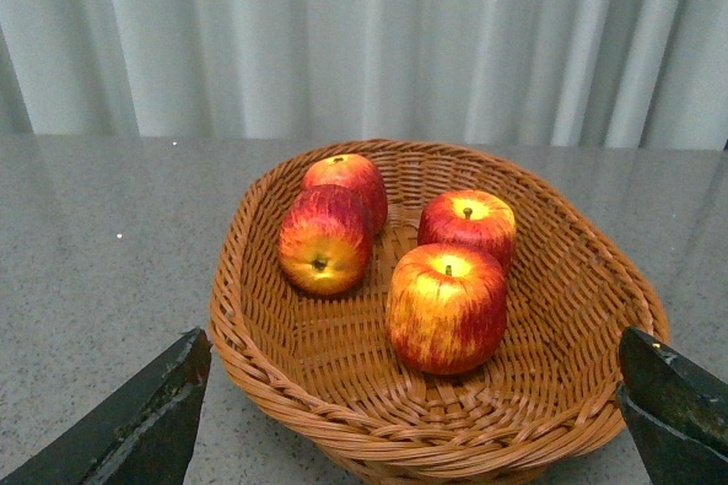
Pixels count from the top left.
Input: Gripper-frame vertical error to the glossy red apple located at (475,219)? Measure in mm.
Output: The TCP, moving up or down in gripper coordinates to center on the glossy red apple located at (475,219), needs to go 84 mm down.
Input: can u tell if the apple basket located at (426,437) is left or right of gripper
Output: Right, I think.
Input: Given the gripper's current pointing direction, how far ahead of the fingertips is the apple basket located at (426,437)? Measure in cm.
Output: The apple basket located at (426,437): 3.8 cm.
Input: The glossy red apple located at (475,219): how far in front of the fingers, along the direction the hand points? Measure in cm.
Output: Looks like 20.7 cm.
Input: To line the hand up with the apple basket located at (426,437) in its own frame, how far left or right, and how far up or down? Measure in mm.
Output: Aligning the claw with the apple basket located at (426,437) in the gripper's own frame takes 15 mm right and 83 mm down.
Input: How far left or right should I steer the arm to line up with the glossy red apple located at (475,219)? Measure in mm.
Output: Roughly 66 mm right for the glossy red apple located at (475,219).
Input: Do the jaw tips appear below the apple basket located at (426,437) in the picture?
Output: No.
